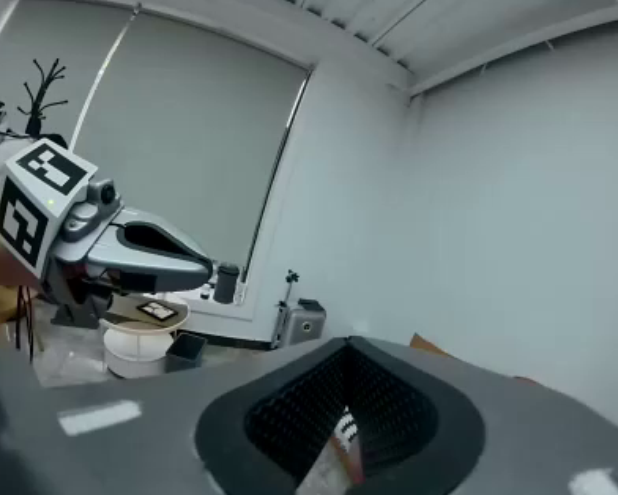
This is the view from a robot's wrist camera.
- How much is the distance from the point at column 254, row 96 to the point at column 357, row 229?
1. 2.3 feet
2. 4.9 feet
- 2
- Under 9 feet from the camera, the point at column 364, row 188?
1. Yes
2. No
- 1
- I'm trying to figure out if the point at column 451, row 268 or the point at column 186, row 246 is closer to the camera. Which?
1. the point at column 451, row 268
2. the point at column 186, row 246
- 2
